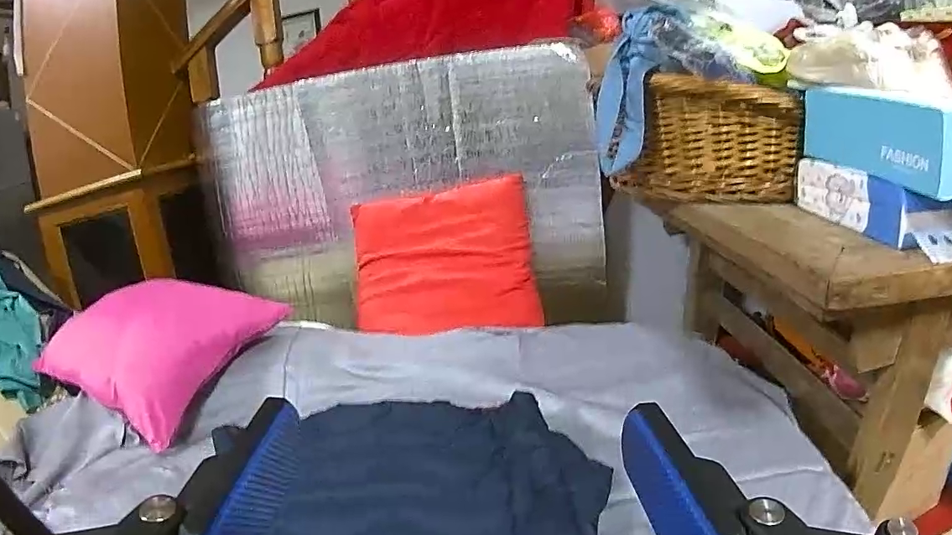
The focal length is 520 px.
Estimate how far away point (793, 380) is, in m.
0.802
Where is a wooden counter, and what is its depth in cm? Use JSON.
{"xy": [868, 262], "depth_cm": 43.0}
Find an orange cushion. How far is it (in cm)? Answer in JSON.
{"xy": [449, 253], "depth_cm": 109.7}
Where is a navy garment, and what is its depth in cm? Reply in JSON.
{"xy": [423, 505], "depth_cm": 46.8}
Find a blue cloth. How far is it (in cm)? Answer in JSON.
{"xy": [625, 94], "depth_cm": 75.2}
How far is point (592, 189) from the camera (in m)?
1.145
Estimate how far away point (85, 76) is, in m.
0.920
